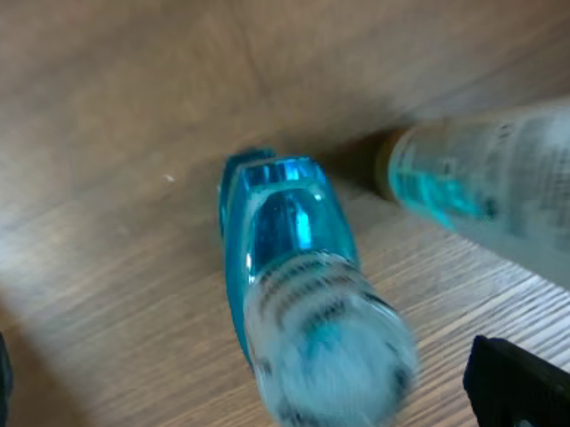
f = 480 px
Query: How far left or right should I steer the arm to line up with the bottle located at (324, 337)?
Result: 0.6 inches right, approximately.
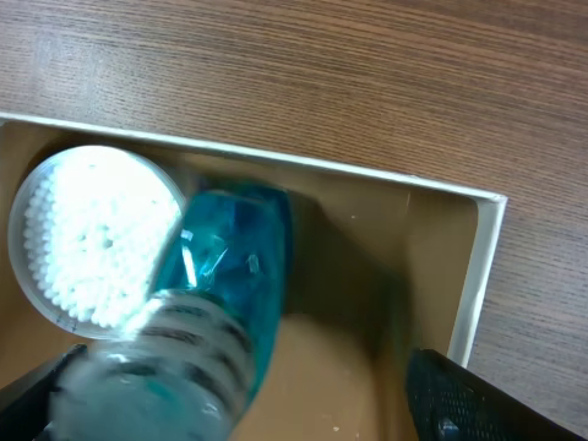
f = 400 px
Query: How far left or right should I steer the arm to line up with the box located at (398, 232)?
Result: 3.1 inches right, approximately.
